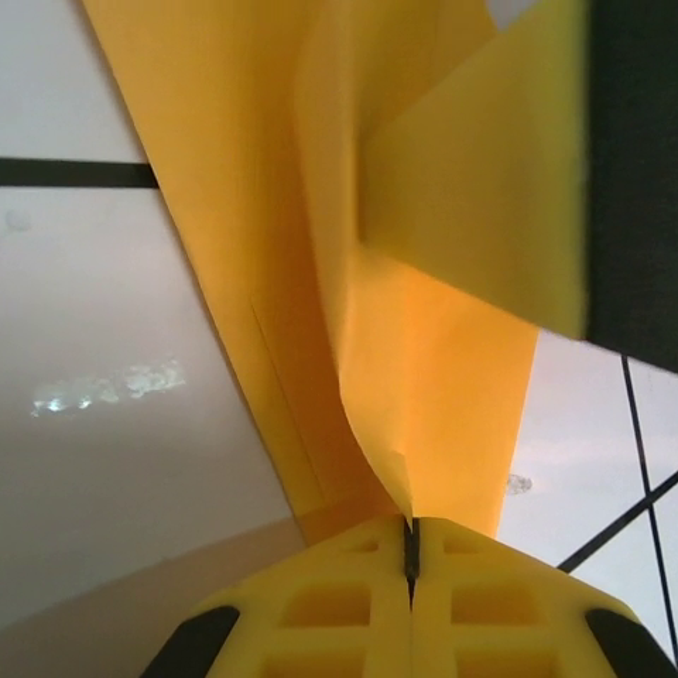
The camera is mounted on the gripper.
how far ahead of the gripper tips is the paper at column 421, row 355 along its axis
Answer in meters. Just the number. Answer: 0.033
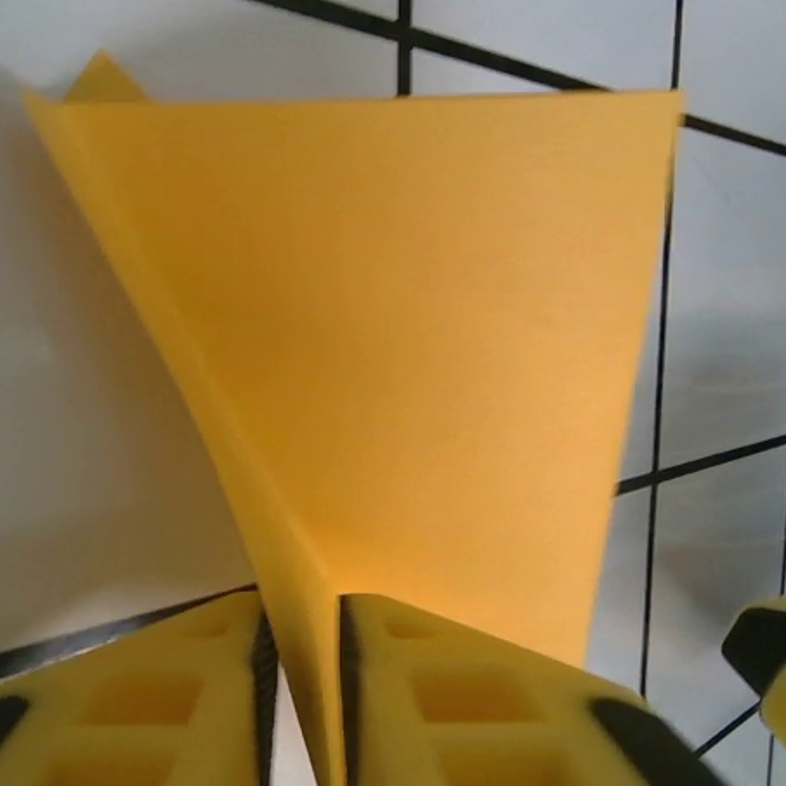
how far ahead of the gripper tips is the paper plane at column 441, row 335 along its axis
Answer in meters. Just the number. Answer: 0.019
